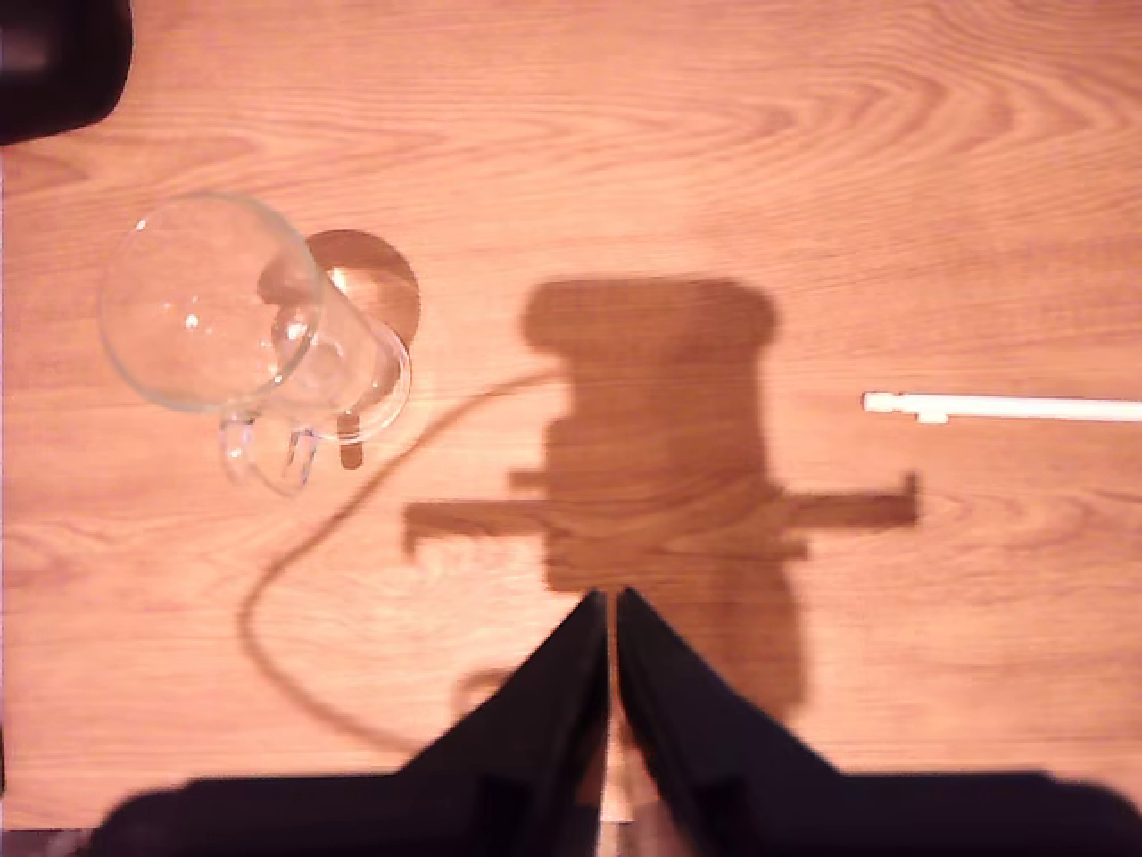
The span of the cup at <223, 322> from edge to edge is 5.6cm.
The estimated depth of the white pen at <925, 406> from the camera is 32.1cm.
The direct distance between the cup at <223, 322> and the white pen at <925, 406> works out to 26.9cm.
